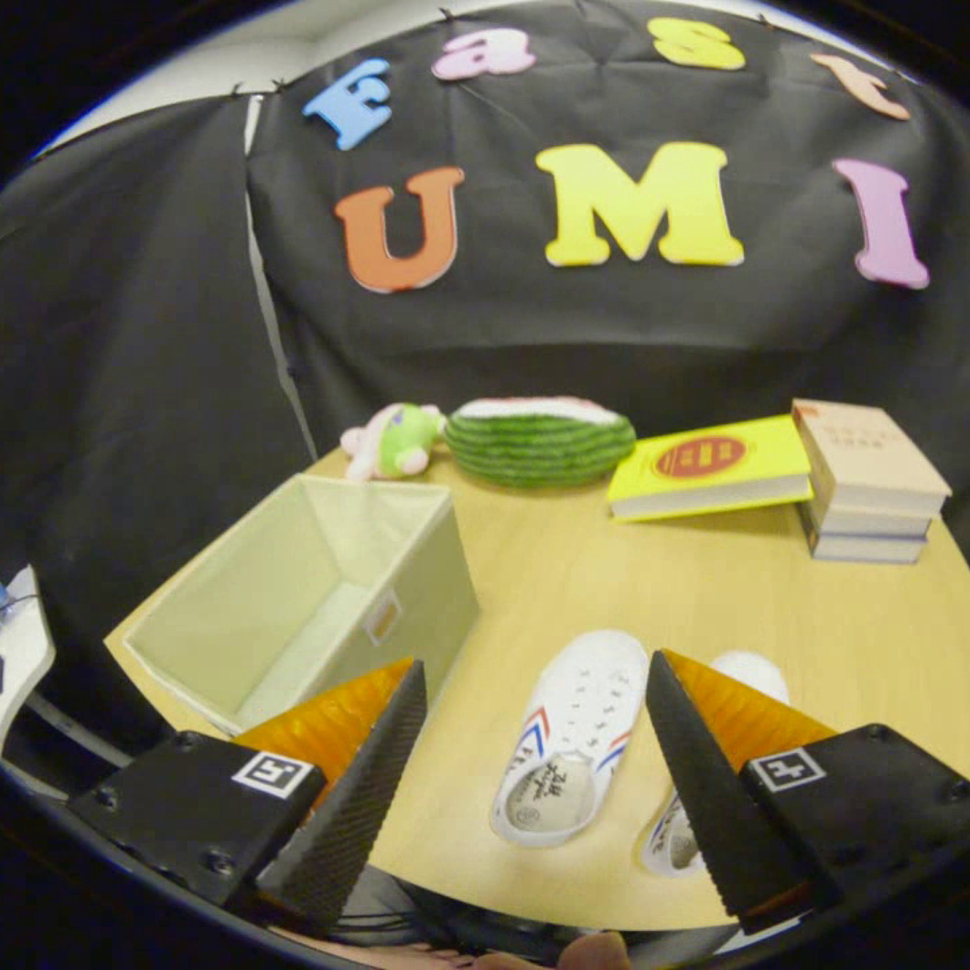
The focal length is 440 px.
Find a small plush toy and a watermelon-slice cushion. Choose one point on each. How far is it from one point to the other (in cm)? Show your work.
Small plush toy: at (394, 439), depth ≈ 68.3 cm
Watermelon-slice cushion: at (540, 438), depth ≈ 59.6 cm
Difference across the image ≈ 23.9 cm
Depth difference = 68.3 − 59.6 = 8.7 cm
Distance = √(difference across the image² + depth difference²) = √(23.9² + 8.7²) = 25.4 cm
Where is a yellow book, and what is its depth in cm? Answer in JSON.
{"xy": [707, 465], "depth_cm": 55.1}
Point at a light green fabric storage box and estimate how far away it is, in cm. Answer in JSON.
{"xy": [306, 600], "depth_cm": 44.3}
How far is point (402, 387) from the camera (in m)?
0.935
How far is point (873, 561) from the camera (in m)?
0.399
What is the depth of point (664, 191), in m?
0.550
